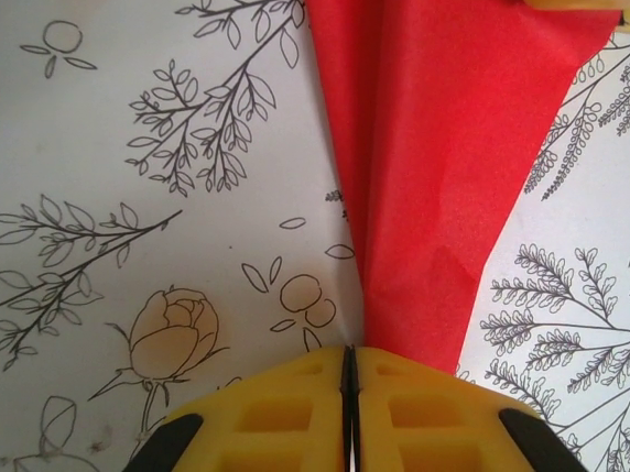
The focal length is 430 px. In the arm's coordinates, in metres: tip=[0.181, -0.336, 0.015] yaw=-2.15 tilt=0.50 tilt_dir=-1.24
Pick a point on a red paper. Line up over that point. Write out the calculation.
Red paper: pixel (446, 76)
Spot straight below the gripper: (348, 362)
Error right in the picture ≈ 0.022 m
Error up in the picture ≈ 0.062 m
Picture right, in the arm's axes = (cos(yaw), sin(yaw)) = (cos(-2.15), sin(-2.15)) = (-0.547, -0.837)
Picture up, in the arm's axes = (-sin(yaw), cos(yaw)) = (0.837, -0.547)
Move = error right × picture right + error up × picture up = 0.022 × (-0.547, -0.837) + 0.062 × (0.837, -0.547) = (0.040, -0.052) m
Goal = tip + move = (0.181, -0.336) + (0.040, -0.052) = (0.221, -0.388) m
Distance to move = √(0.040² + (-0.052)²) = 0.066 m
Lined up already (within 0.02 m)? 0.066 ≥ 0.02, so no
